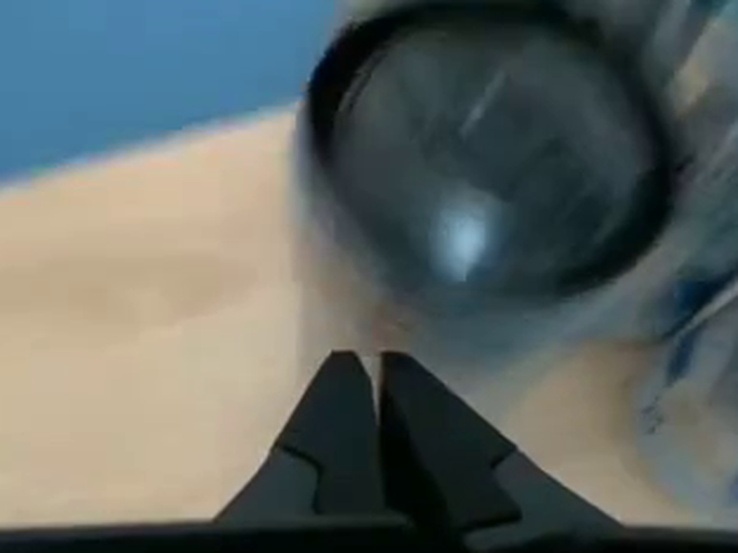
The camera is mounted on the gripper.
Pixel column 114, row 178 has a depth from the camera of 282 mm.
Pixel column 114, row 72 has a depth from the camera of 360 mm.
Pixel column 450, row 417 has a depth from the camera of 83 mm.
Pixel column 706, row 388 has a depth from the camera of 208 mm.
